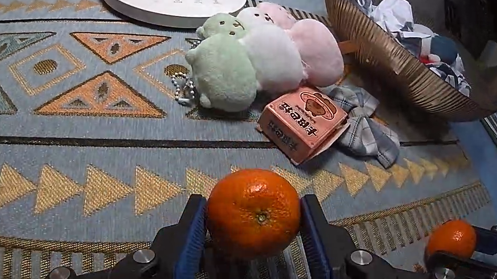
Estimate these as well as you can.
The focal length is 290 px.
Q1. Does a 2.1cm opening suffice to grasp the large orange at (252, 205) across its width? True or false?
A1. False

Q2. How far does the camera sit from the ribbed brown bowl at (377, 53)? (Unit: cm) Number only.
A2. 22.9

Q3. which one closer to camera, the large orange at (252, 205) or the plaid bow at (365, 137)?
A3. large orange

